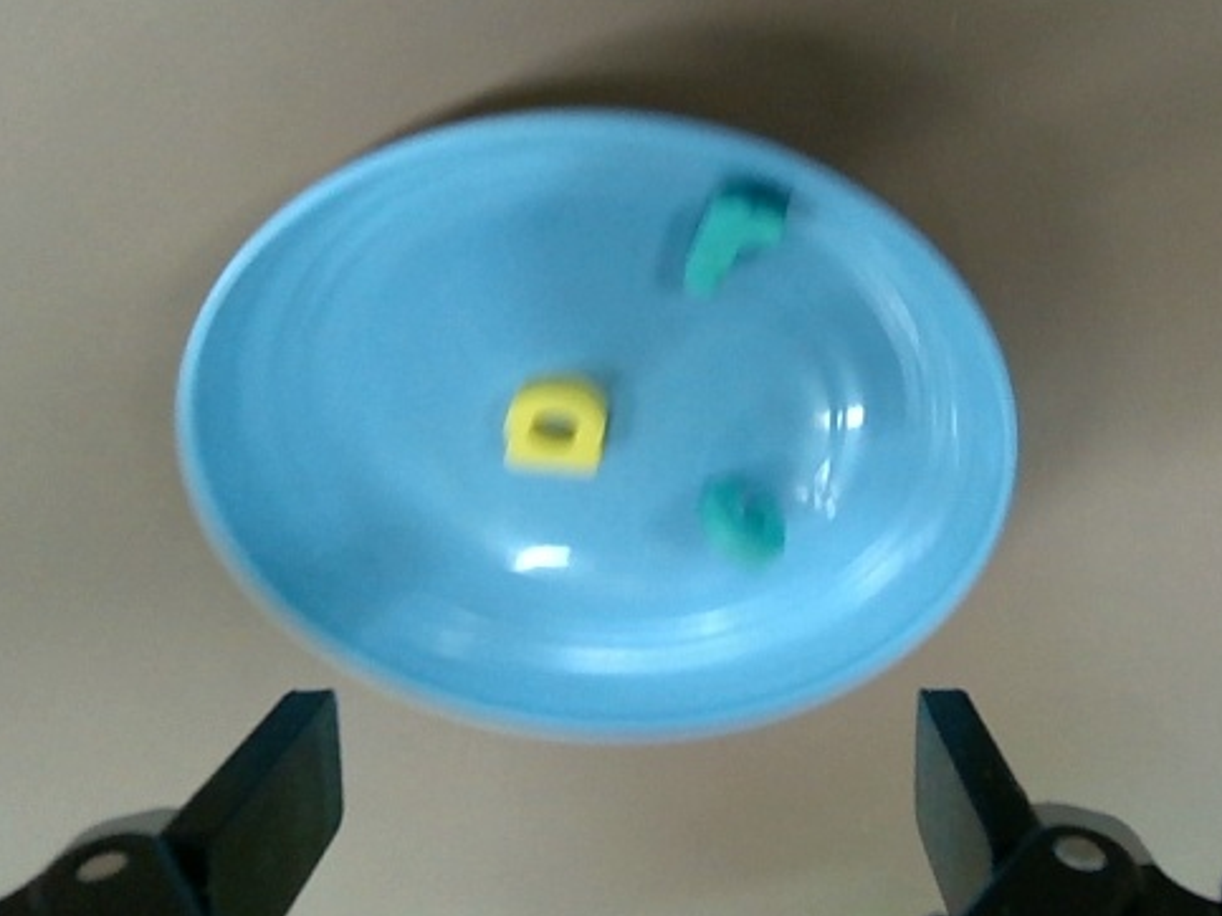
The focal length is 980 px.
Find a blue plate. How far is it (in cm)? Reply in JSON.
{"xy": [818, 390], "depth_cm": 24.2}
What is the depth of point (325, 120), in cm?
20.9
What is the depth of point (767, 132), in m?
0.211
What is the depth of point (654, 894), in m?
0.401
